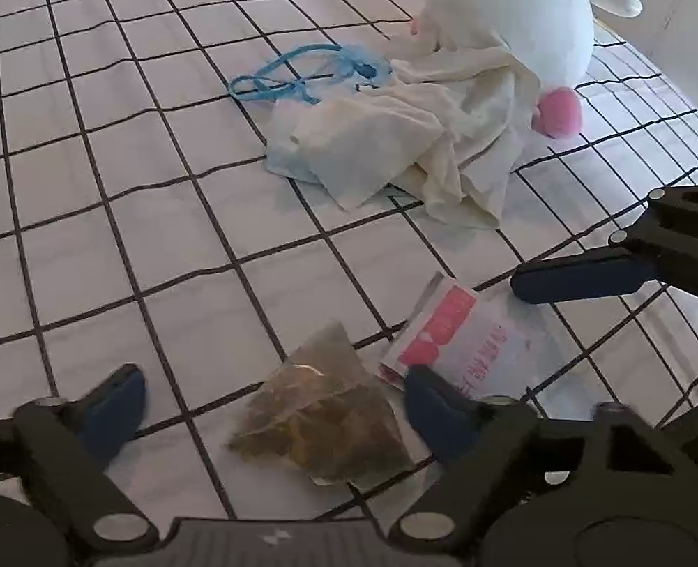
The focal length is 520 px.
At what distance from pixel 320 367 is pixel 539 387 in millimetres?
86

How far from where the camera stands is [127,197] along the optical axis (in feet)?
0.632

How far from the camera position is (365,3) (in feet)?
1.057

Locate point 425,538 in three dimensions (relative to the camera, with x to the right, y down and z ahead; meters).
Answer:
(0.010, 0.032, 0.059)

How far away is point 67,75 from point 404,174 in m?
0.178

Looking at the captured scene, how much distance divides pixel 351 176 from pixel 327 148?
15 mm

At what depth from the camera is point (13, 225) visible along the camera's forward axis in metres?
0.173

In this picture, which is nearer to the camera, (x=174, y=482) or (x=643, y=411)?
(x=174, y=482)

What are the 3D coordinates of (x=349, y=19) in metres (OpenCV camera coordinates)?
(0.004, -0.168, 0.304)

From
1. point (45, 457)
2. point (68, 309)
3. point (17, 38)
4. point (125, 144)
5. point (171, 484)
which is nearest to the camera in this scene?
point (45, 457)

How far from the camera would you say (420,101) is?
0.780 feet

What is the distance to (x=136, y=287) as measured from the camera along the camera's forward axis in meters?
0.173

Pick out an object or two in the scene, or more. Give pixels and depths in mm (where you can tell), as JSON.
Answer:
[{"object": "blue cord", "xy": [301, 77]}, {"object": "crumpled cream cloth", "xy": [427, 139], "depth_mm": 222}, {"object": "tea bag", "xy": [322, 419], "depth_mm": 152}, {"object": "white plush toy", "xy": [510, 1], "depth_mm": 232}, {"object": "checked tablecloth", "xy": [72, 132], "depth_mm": 205}]

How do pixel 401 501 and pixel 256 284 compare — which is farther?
pixel 256 284

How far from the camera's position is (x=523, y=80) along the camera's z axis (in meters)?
0.248

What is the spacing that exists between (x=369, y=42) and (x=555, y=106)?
0.117m

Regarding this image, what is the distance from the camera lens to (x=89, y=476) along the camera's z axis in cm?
6.7

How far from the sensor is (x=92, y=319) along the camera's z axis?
162 millimetres
